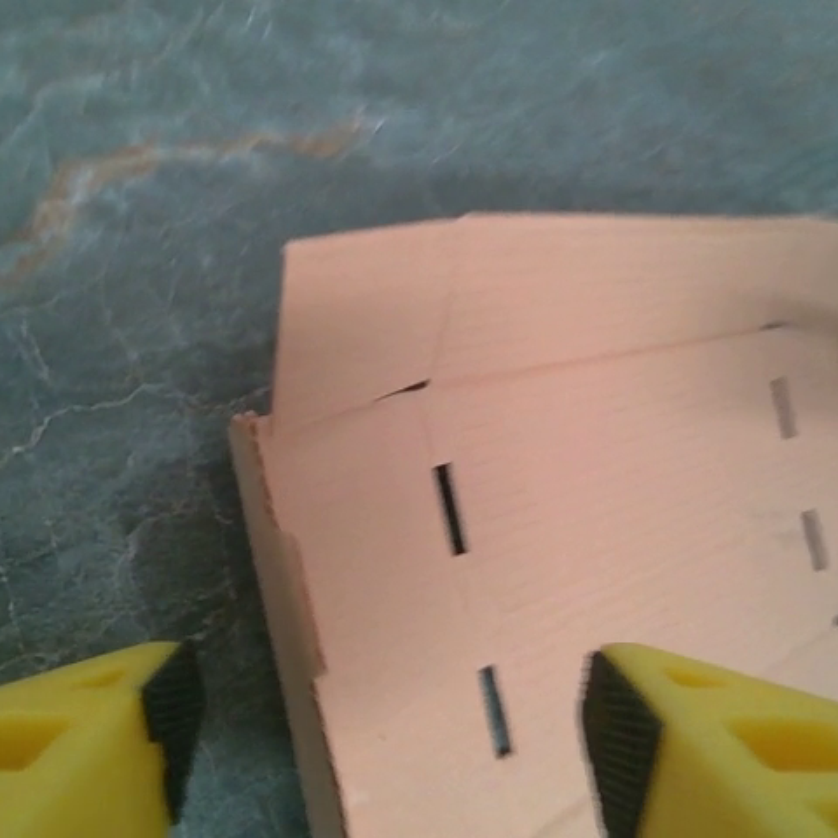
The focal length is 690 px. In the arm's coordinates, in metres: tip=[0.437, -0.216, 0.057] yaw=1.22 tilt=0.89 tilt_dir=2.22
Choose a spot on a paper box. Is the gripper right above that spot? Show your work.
Paper box: at (552, 437)
Where the gripper would land: (279, 659)
Error right in the image ~ 0.072 m
Error up in the image ~ 0.050 m
Image right, in the arm's axes = (cos(yaw), sin(yaw)) = (cos(1.22), sin(1.22)) = (0.344, 0.939)
Image up, in the arm's axes = (-sin(yaw), cos(yaw)) = (-0.939, 0.344)
Move = error right * image right + error up * image up = 0.072 * (0.344, 0.939) + 0.050 * (-0.939, 0.344) = (-0.022, 0.085) m
Goal = tip + move = (0.437, -0.216) + (-0.022, 0.085) = (0.415, -0.131) m
Length of the move = sqrt((-0.022)**2 + 0.085**2) = 0.088 m
Lined up (within 0.02 m)? 0.088 >= 0.02, so no
